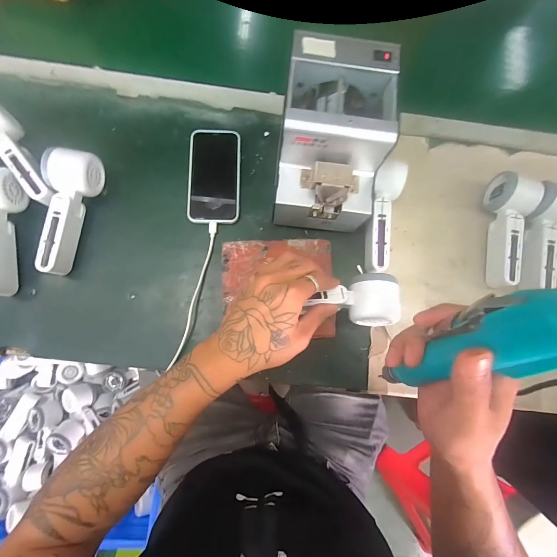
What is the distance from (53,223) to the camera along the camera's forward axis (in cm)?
37.4

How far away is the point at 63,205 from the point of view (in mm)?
377

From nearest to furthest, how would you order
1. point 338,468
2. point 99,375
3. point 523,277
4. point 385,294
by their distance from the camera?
point 385,294 < point 523,277 < point 338,468 < point 99,375

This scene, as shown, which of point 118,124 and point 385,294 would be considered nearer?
point 385,294

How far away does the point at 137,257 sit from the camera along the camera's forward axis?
1.396 feet

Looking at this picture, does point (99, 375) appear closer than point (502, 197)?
No

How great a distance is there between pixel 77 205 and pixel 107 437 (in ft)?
0.981

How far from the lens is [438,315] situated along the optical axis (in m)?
0.228

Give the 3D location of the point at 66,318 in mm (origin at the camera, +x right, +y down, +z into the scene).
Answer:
(-295, 55, 404)

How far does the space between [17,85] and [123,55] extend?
235 mm

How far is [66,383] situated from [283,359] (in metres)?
0.740

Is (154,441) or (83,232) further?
(83,232)

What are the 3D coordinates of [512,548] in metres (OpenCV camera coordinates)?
(0.215, 0.248, 0.267)

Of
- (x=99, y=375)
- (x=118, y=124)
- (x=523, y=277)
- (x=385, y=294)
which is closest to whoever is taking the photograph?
(x=385, y=294)

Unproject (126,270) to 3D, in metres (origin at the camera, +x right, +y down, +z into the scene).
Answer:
(-0.221, -0.012, 0.422)

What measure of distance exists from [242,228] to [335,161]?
0.160m

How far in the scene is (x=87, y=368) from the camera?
0.741 metres

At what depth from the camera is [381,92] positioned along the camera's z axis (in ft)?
1.153

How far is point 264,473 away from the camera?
39.5 centimetres

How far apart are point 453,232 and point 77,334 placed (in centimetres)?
57.3

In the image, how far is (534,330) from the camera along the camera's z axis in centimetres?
16.1

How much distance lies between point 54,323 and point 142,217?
18.8cm

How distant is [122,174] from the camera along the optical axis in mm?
437
